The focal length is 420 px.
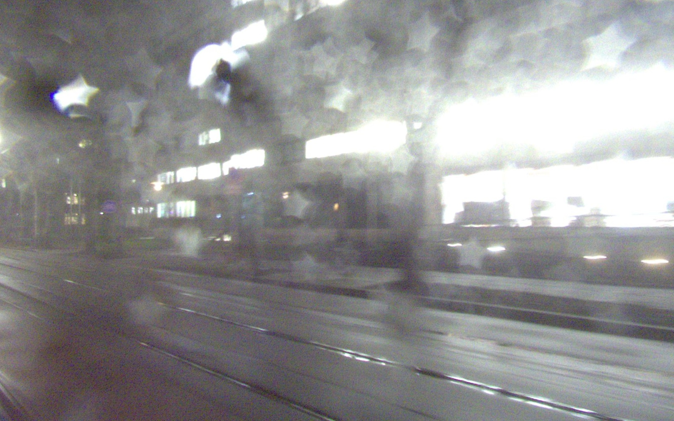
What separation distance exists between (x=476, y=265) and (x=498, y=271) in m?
0.85

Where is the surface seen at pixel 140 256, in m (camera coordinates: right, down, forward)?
(-10.31, 2.36, 21.61)

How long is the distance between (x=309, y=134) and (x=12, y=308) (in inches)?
816

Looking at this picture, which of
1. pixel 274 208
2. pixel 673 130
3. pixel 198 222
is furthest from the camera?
pixel 198 222

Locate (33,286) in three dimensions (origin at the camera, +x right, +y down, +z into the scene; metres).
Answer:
(-7.80, 1.90, 10.54)

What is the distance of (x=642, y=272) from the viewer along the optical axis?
1085cm

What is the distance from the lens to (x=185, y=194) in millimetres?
40155

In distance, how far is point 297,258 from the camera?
1840cm

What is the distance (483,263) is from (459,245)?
1074 mm

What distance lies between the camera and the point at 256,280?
12350mm

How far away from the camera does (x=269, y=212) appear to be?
30.0 meters

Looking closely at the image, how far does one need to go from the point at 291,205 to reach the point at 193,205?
15439 millimetres

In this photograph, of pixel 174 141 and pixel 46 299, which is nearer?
pixel 46 299

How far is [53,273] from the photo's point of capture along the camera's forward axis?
543 inches

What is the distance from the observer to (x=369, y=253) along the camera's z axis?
16.5 meters

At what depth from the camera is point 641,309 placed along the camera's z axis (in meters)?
7.13

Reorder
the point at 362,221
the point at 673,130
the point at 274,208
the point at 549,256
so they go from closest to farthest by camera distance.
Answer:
the point at 549,256 → the point at 673,130 → the point at 362,221 → the point at 274,208

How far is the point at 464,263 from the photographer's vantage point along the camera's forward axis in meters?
13.8

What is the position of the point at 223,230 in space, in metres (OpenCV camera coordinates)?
(-8.03, 1.38, 29.46)

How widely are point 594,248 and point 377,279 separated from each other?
8.28 m

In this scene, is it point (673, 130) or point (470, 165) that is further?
point (470, 165)

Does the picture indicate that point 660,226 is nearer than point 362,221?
Yes

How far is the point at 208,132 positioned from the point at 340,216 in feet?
61.9
